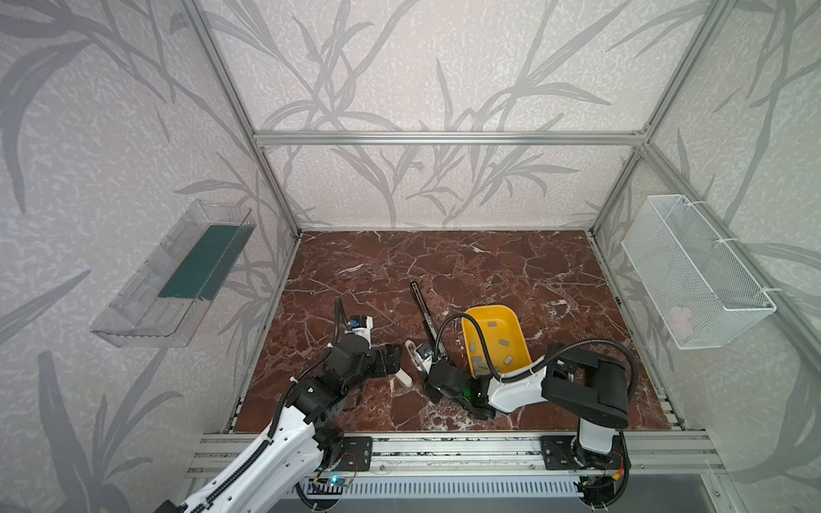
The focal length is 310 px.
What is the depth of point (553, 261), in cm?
114.9
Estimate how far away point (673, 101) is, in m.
0.868
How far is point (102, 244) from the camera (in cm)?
54.9
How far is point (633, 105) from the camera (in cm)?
91.4
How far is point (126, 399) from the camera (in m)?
0.590
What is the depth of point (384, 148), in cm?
101.7
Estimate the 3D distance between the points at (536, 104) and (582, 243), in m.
0.560
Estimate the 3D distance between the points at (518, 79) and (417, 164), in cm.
38.9
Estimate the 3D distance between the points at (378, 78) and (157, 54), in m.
0.473
